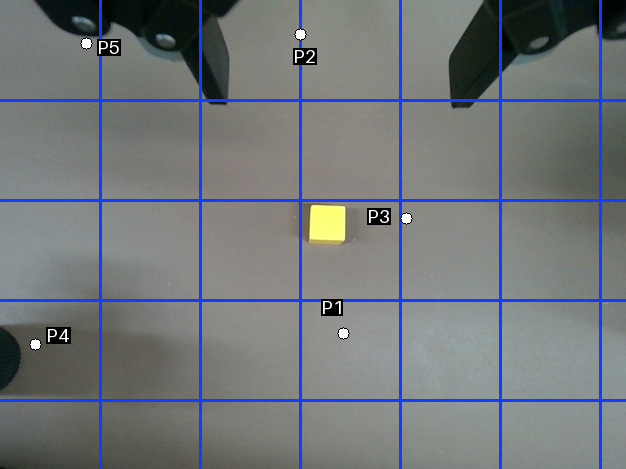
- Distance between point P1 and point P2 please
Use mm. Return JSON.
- {"value_mm": 495}
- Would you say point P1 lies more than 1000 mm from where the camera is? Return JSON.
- {"value": false}
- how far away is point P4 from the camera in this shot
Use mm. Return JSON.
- {"value_mm": 541}
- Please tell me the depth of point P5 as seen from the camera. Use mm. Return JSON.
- {"value_mm": 613}
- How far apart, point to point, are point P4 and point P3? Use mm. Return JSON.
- {"value_mm": 581}
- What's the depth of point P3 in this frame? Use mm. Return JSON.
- {"value_mm": 597}
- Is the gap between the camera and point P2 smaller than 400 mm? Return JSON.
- {"value": false}
